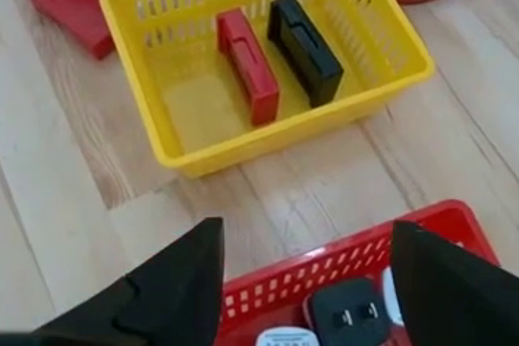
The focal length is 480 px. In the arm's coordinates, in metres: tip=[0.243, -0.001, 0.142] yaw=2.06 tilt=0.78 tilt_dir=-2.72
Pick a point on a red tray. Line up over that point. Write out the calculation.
Red tray: pixel (266, 295)
Spot straight below the gripper: (268, 313)
Offset right in the image ≈ -0.003 m
Offset up in the image ≈ 0.006 m
Image right, in the arm's axes = (cos(yaw), sin(yaw)) = (cos(2.06), sin(2.06)) = (-0.470, 0.883)
Image up, in the arm's axes = (-sin(yaw), cos(yaw)) = (-0.883, -0.470)
Move = offset right * image right + offset up * image up = -0.003 * (-0.470, 0.883) + 0.006 * (-0.883, -0.470) = (-0.004, -0.005) m
New position = tip + move = (0.243, -0.001) + (-0.004, -0.005) = (0.239, -0.006) m
Length of the move = sqrt((-0.004)^2 + (-0.005)^2) = 0.006 m
Already lined up (within 0.02 m)? 0.006 < 0.02, so yes
